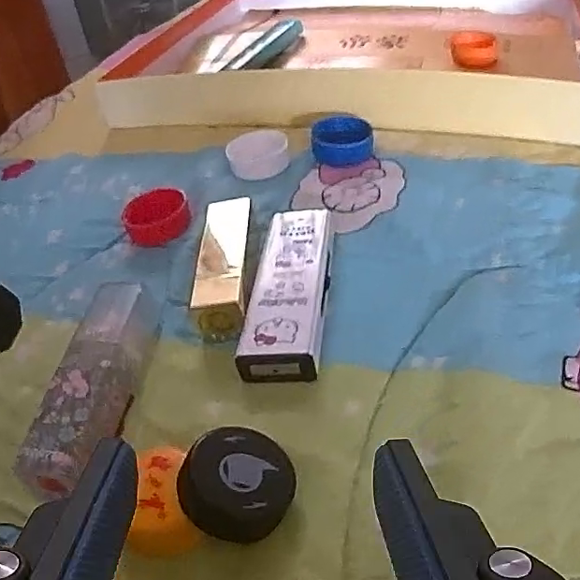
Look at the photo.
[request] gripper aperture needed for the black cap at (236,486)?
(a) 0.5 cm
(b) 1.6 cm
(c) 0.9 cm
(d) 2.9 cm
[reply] (d) 2.9 cm
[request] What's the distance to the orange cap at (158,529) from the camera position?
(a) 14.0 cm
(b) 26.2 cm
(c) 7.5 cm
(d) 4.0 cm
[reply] (a) 14.0 cm
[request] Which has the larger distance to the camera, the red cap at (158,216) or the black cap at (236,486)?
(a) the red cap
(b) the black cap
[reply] (a) the red cap
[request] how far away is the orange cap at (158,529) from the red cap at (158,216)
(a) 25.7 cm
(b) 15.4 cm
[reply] (b) 15.4 cm
